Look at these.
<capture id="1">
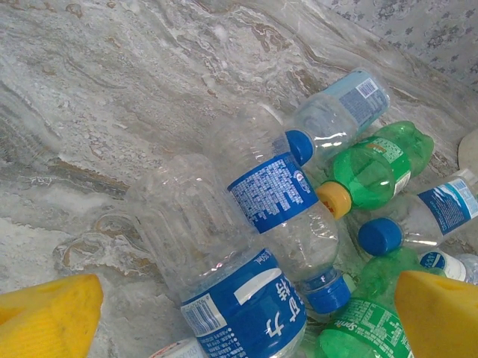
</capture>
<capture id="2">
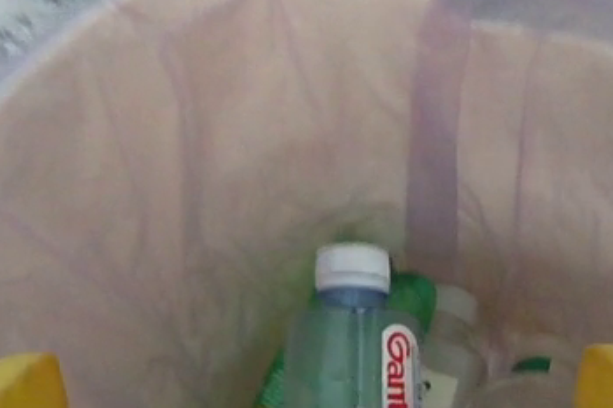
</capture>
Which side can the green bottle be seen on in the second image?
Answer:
right
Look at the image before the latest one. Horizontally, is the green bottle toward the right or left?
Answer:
right
